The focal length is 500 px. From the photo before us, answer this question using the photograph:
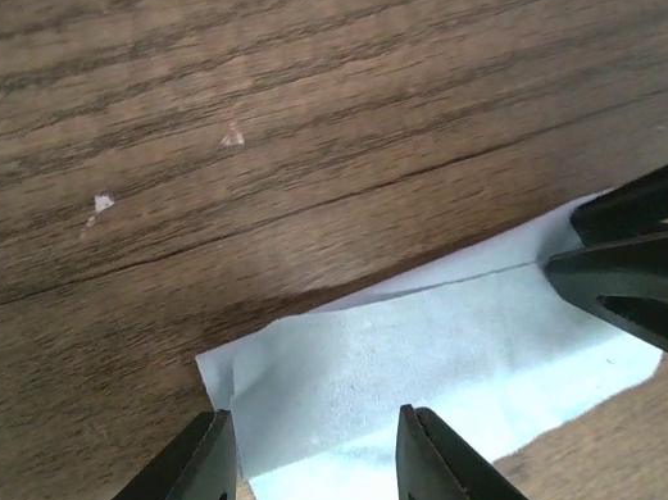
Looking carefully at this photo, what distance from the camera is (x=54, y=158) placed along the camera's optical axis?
109mm

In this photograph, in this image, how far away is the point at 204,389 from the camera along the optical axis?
0.394 ft

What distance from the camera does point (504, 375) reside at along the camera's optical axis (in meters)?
0.143

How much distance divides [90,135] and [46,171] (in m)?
0.012

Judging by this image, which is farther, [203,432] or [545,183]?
[545,183]

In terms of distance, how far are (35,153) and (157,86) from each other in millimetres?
31

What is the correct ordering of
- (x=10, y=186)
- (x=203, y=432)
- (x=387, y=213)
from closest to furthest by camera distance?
(x=203, y=432), (x=10, y=186), (x=387, y=213)

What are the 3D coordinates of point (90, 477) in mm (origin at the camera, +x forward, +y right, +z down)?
(113, -56, 53)

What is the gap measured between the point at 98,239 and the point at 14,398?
1.56 inches

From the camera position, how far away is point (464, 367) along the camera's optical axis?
13.9cm

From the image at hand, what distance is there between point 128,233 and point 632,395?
6.20 inches

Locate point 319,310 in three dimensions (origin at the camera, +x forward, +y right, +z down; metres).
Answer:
(0.128, -0.004, 0.016)

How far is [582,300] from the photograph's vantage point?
139mm

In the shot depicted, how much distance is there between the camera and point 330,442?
0.129 m

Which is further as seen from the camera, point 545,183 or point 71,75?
point 545,183

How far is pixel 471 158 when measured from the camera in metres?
0.141

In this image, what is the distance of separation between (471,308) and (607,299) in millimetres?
34

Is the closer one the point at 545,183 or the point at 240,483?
the point at 240,483

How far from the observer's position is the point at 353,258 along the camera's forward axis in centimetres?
13.1

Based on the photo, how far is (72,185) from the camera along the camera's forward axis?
0.110m

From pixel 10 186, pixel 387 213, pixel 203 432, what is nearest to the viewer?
pixel 203 432

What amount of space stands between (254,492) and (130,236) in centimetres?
7.0

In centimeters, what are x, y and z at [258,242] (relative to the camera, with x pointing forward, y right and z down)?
(12.3, -1.9, -0.2)
